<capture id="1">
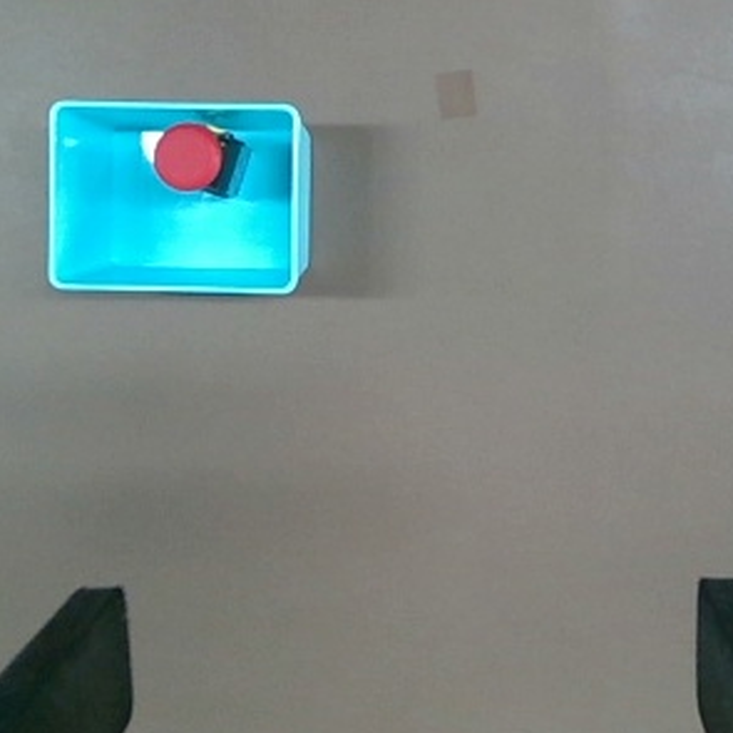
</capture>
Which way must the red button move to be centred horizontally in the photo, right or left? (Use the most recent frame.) Right.
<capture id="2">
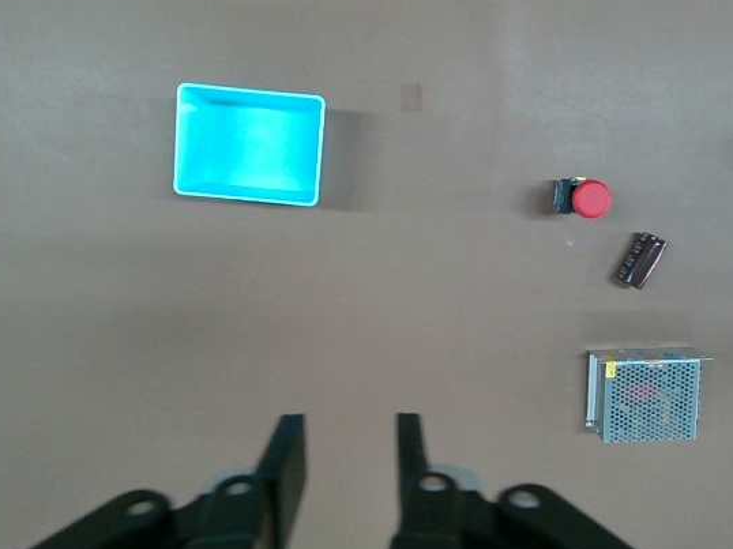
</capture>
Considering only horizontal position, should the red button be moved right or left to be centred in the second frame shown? Left.
